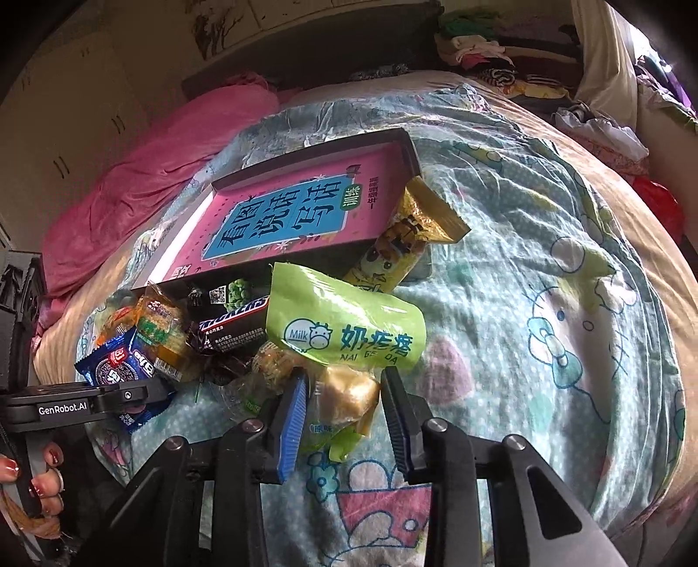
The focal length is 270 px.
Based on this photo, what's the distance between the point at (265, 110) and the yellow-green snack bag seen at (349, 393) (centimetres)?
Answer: Taking depth into account, the point at (265, 110) and the yellow-green snack bag seen at (349, 393) are 114.2 cm apart.
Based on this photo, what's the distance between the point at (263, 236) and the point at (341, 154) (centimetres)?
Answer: Taking depth into account, the point at (263, 236) and the point at (341, 154) are 16.7 cm apart.
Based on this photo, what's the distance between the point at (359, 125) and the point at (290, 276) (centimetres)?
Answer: Taking depth into account, the point at (359, 125) and the point at (290, 276) are 50.3 cm apart.
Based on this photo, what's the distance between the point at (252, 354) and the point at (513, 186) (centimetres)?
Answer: Taking depth into account, the point at (252, 354) and the point at (513, 186) are 25.8 cm apart.
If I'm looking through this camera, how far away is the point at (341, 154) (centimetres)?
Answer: In camera coordinates, the point at (341, 154) has a depth of 31.7 cm.
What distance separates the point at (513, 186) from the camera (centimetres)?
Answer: Looking through the camera, the point at (513, 186) is about 19.4 cm away.
